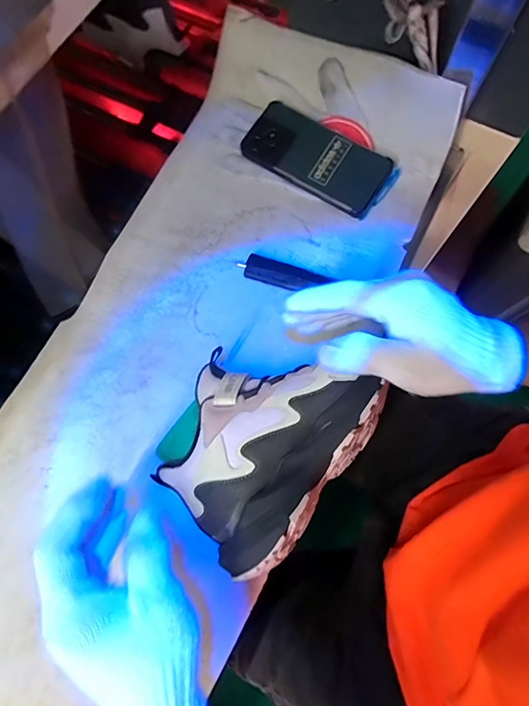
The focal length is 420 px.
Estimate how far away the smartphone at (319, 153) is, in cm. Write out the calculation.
Edge pixels: (253, 124), (384, 195)
Physical size parallel to the image plane ~ 17.0 cm
Size in pixels = sqrt((384 - 253)**2 + (195 - 124)**2) = 149 px
Distance from the camera = focal length * physical size / size in pixels = 420 * 17.0 / 149 = 47.9 cm
